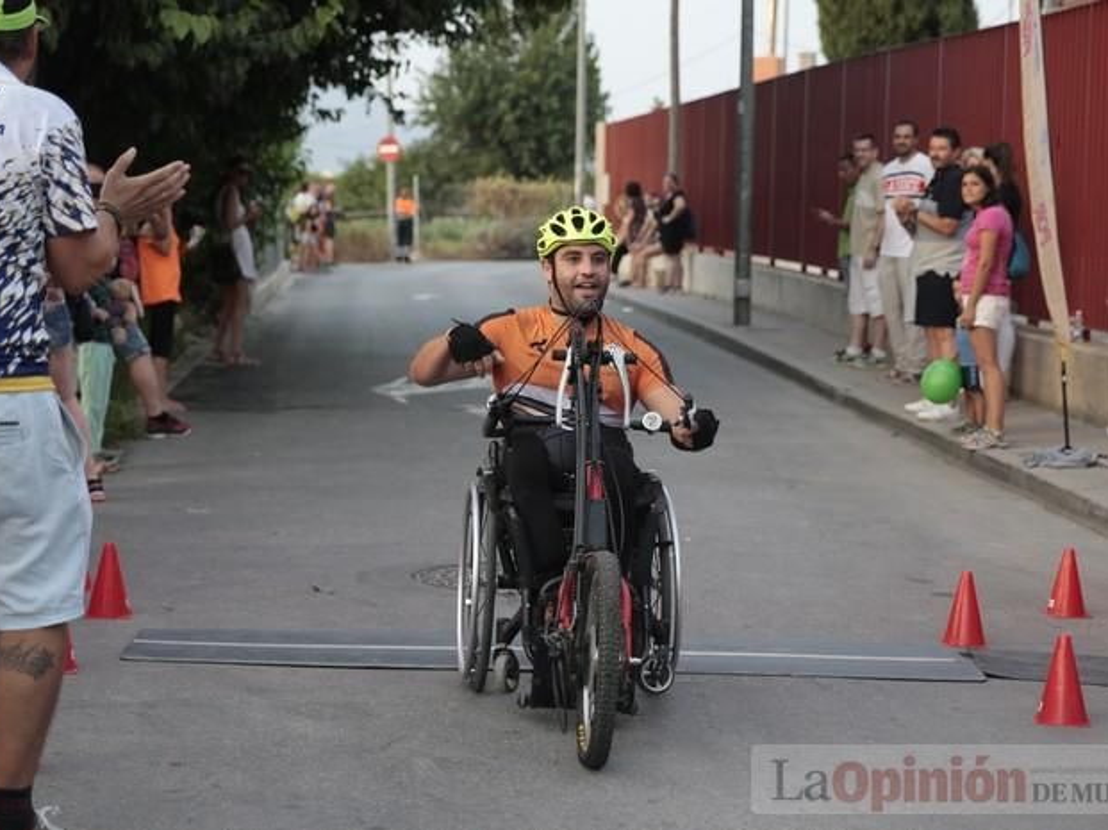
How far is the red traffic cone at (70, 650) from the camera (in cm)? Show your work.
Opposite edges: (71, 631), (71, 675)
True span ≈ 14.6 cm
Span in pixels = 675 − 631 = 44 px
Focal length ≈ 2280 px
Distance from the camera = focal length × true span ÷ span in pixels = 2280 × 14.6 ÷ 44 = 756.5 cm
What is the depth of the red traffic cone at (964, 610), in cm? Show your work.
Opposite edges: (962, 571), (974, 649)
True span ≈ 29.1 cm
Span in pixels = √((974 − 962)² + (649 − 571)²) = 79 px
Distance from the camera = focal length × true span ÷ span in pixels = 2280 × 29.1 ÷ 79 = 839.8 cm
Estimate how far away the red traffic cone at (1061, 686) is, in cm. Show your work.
Opposite edges: (1064, 632), (1061, 727)
True span ≈ 29.3 cm
Span in pixels = √((1064 − 1061)² + (727 − 632)²) = 95 px
Distance from the camera = focal length × true span ÷ span in pixels = 2280 × 29.3 ÷ 95 = 703.2 cm
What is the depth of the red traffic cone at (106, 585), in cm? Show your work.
Opposite edges: (109, 542), (108, 620)
True span ≈ 29.5 cm
Span in pixels = √((109 − 108)² + (620 − 542)²) = 78 px
Distance from the camera = focal length × true span ÷ span in pixels = 2280 × 29.5 ÷ 78 = 862.3 cm
